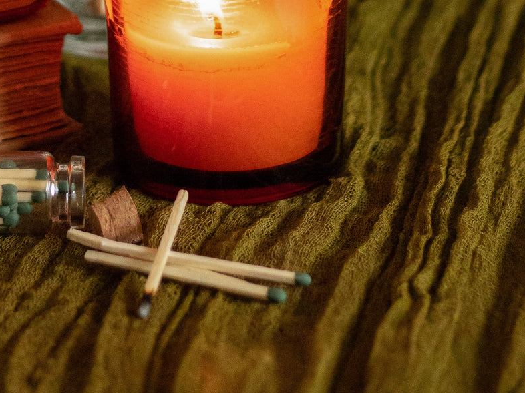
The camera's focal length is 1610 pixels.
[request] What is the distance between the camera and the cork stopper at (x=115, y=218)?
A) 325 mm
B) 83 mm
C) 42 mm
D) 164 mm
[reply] A)
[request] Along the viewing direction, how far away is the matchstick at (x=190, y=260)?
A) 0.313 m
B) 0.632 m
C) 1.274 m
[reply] A)
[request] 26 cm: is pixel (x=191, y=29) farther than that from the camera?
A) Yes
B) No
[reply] A)
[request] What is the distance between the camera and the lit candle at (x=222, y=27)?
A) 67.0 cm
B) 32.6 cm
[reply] B)
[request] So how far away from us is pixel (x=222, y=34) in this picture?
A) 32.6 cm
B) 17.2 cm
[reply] A)
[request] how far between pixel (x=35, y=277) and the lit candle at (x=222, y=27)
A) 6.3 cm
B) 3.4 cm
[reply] A)
